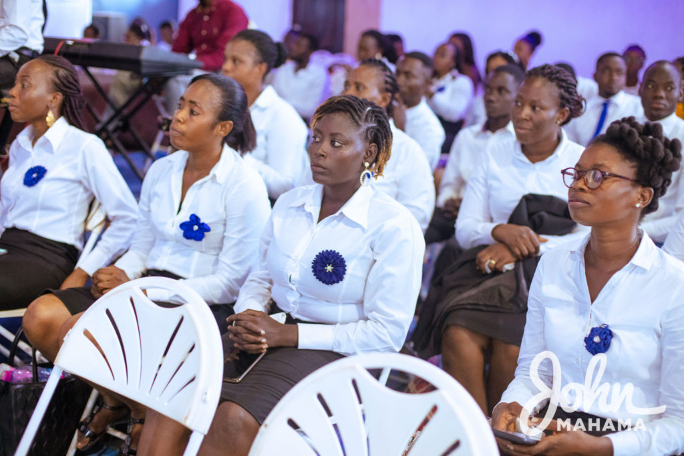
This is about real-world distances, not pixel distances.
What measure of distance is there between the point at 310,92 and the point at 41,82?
351 centimetres

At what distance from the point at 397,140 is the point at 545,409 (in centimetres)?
171

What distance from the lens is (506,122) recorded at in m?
3.85

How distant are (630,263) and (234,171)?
147 cm

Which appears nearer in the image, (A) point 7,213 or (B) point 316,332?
(B) point 316,332

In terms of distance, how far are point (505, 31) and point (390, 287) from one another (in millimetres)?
6665

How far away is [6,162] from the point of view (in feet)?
12.2

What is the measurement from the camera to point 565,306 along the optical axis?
1.79 m

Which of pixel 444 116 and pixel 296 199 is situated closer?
pixel 296 199

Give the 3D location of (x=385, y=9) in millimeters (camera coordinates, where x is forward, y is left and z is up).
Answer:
(8297, -591, 2959)

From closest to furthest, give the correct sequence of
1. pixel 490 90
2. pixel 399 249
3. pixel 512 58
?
pixel 399 249 < pixel 490 90 < pixel 512 58

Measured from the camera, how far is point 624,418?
162 cm

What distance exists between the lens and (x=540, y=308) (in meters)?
1.85

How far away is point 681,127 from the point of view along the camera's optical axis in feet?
10.3

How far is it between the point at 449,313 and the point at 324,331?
2.43 feet

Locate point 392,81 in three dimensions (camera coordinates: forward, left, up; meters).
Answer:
(3.36, -0.28, 0.80)

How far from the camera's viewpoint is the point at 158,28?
10477 mm

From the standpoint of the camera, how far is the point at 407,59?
4148mm

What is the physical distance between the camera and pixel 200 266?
2.40 metres

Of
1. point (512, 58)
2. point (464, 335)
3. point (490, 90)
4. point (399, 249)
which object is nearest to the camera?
point (399, 249)

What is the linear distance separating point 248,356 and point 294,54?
5102mm

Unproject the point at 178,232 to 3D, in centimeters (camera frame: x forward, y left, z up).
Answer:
(239, 64, -2)

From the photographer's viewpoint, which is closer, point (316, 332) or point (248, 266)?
point (316, 332)
